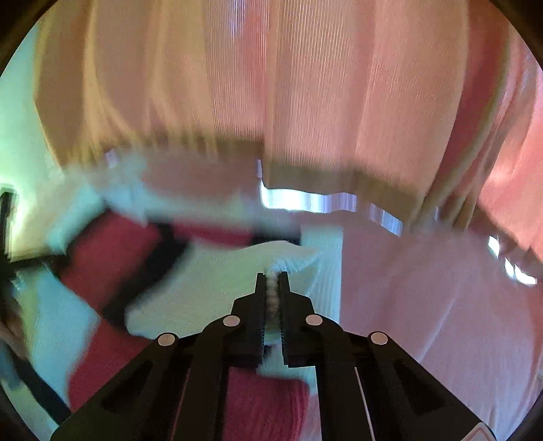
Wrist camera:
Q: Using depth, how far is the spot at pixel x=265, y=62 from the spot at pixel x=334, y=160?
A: 177 mm
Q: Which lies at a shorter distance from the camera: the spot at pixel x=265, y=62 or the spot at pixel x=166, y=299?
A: the spot at pixel x=166, y=299
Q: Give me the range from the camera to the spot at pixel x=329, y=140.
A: 257 mm
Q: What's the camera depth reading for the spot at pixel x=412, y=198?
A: 263 mm
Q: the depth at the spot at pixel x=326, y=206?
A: 310 mm
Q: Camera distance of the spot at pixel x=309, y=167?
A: 286 mm
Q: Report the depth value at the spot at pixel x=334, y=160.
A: 276 mm
